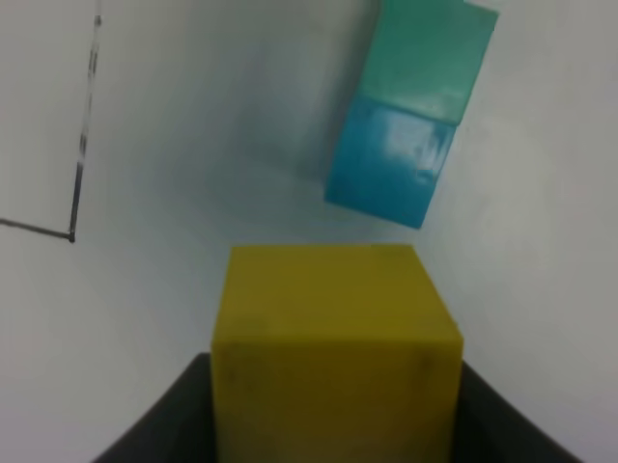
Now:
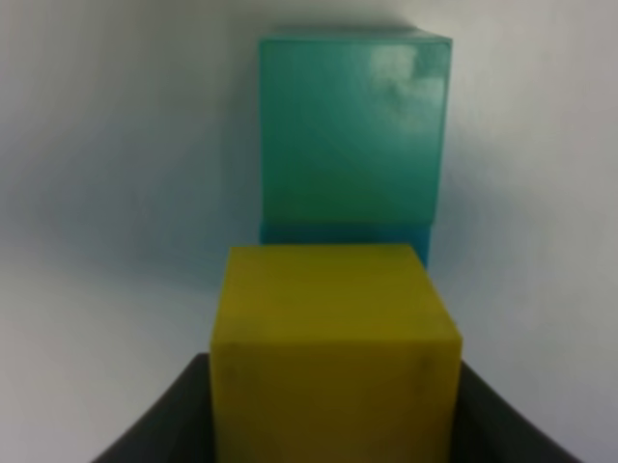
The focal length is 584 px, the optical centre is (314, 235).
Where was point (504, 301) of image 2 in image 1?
[482, 232]
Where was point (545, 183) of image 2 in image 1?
[530, 150]
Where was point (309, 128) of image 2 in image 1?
[399, 43]
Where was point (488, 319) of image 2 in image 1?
[467, 243]
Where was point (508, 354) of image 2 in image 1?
[474, 275]
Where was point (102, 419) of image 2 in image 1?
[166, 247]
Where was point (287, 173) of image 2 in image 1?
[376, 68]
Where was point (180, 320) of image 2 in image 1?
[251, 183]
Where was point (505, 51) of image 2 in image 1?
[525, 51]
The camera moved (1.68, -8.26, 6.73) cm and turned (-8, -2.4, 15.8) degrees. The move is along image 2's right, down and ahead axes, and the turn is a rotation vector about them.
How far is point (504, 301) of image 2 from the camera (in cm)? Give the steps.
In image 1: (482, 232)
Lens distortion: small
Corrected for the turn = (482, 232) rotated by (8, 2.4, -15.8) degrees = (493, 100)
Disparity in y = 100 - 301 = -201 px
Pixels from centre = 100 - 235 = -135 px
Depth = (focal length * move down - pixels from centre * move ahead) / disparity = (584 * (-8.26) - (-135) * 6.73) / (-201) = (-4823.84 - (-908.55)) / (-201) = -3915.29 / (-201) = 19.5 cm
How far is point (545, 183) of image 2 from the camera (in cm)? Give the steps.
In image 1: (530, 150)
Lens distortion: small
Corrected for the turn = (530, 150) rotated by (8, 2.4, -15.8) degrees = (522, 0)
Disparity in y = 0 - 183 = -183 px
Pixels from centre = 0 - 235 = -235 px
Depth = (focal length * move down - pixels from centre * move ahead) / disparity = (584 * (-8.26) - (-235) * 6.73) / (-183) = (-4823.84 - (-1581.55)) / (-183) = -3242.29 / (-183) = 17.7 cm
